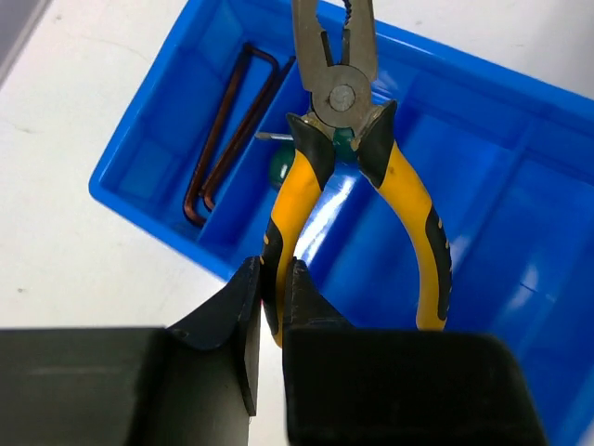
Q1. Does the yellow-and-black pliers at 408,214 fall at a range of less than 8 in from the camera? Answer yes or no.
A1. yes

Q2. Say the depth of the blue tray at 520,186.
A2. About 11 in.

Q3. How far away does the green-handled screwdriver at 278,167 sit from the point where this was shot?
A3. I'd estimate 11 in.

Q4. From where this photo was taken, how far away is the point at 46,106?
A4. It's 16 in away.

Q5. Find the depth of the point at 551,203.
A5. That's 11 in.

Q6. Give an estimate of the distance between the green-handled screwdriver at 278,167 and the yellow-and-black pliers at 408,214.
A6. Straight line: 7 in.

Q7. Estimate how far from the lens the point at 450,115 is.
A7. Around 11 in.

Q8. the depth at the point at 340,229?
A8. It's roughly 12 in from the lens.

